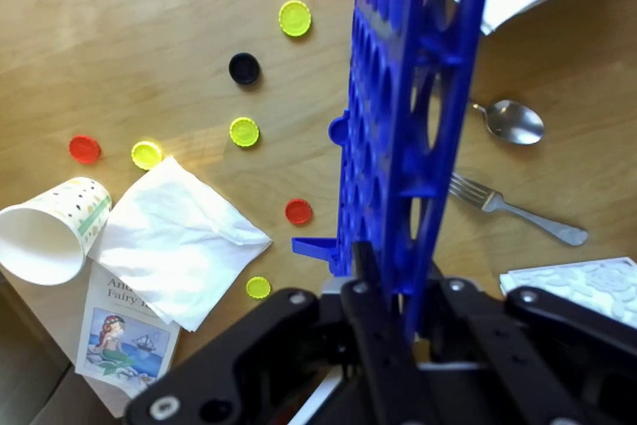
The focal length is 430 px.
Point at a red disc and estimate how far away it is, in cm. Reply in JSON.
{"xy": [83, 145], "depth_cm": 48.0}
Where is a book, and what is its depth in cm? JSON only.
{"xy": [127, 340], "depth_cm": 57.8}
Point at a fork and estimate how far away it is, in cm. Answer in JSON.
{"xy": [476, 193], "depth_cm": 51.4}
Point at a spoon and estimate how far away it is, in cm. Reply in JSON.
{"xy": [512, 120], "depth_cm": 46.8}
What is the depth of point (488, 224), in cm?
54.0
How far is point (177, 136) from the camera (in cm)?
48.1
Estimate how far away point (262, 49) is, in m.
0.446
